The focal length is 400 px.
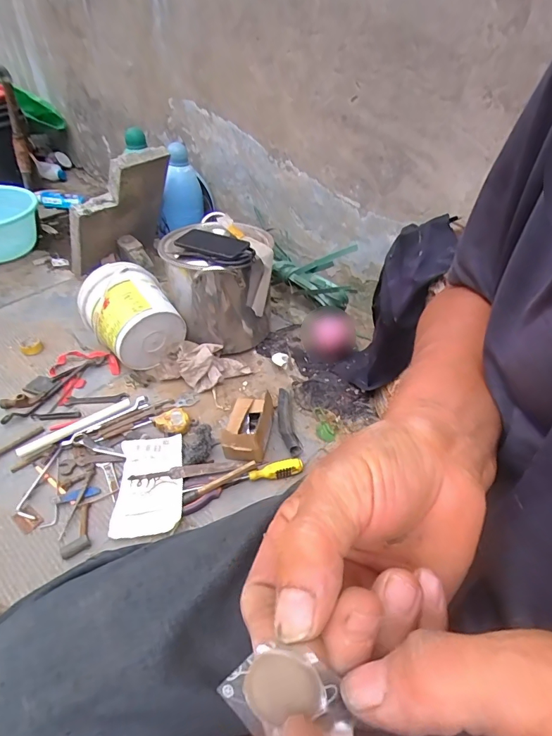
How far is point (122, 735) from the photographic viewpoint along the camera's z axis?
0.20m

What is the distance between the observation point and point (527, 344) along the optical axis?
0.21 metres

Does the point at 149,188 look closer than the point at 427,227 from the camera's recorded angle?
No

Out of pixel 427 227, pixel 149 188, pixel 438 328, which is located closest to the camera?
pixel 438 328

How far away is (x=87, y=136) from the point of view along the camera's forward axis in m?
1.49

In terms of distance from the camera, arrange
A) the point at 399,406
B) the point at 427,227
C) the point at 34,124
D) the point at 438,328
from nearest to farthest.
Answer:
the point at 399,406, the point at 438,328, the point at 427,227, the point at 34,124

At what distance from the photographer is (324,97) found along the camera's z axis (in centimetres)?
87.7

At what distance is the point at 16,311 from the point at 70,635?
43.41 inches

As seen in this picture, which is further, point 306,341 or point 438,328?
point 306,341

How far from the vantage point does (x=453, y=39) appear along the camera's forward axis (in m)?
0.70

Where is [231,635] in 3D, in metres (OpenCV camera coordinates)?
(-0.026, 0.156, 0.234)

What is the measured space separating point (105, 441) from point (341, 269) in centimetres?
76.4

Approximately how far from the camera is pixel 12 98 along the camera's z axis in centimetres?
124.7

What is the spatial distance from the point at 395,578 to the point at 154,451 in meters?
0.68

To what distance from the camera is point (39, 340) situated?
1.01 m

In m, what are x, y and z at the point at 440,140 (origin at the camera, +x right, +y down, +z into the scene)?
(0.350, -0.485, 0.856)

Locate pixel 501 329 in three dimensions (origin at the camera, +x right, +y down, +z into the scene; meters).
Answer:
(0.127, -0.022, 0.227)

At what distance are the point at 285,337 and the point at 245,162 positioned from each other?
533 millimetres

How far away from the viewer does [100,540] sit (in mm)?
690

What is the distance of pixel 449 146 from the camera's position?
31.58 inches

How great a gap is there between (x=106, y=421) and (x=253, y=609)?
2.539ft

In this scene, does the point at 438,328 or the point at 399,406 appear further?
the point at 438,328

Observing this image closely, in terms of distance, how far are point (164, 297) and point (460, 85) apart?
0.73 metres
